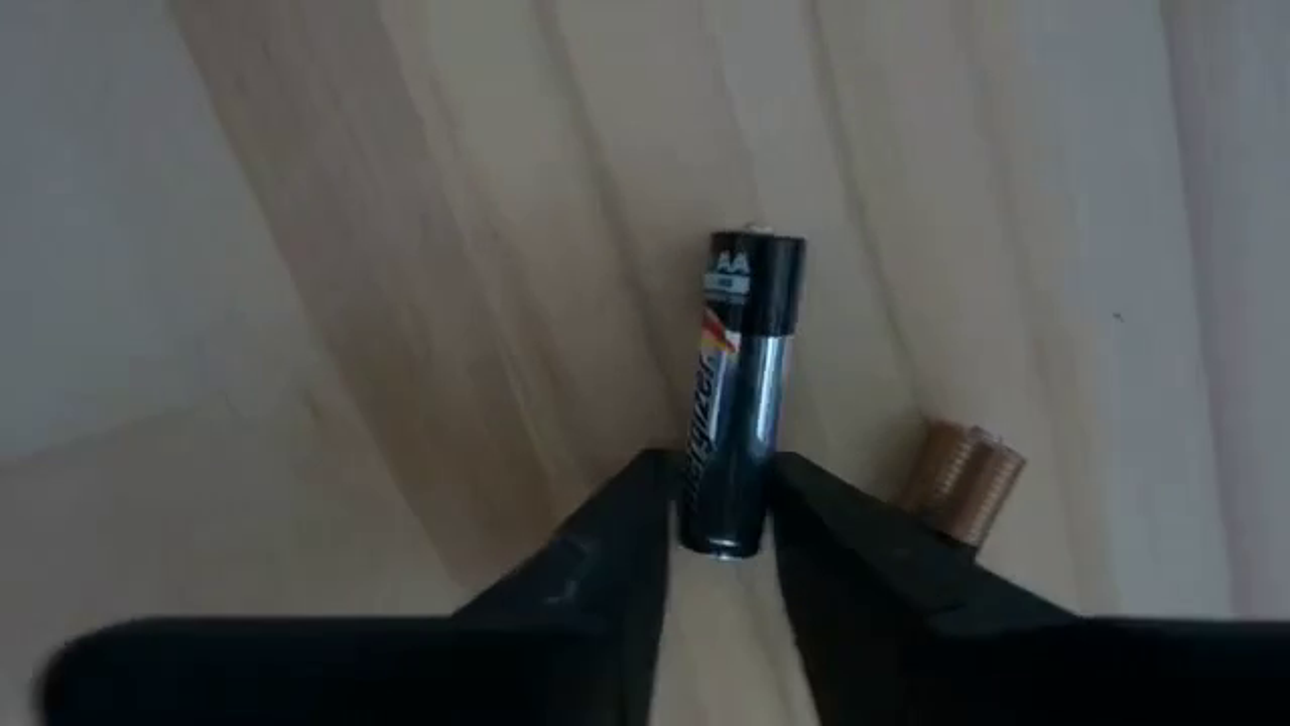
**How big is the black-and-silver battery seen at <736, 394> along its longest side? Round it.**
The estimate for the length of the black-and-silver battery seen at <736, 394> is 2 in.

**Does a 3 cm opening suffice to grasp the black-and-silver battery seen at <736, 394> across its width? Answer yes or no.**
Yes.

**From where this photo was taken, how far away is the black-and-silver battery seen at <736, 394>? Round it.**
In camera coordinates, the black-and-silver battery seen at <736, 394> has a depth of 4 in.

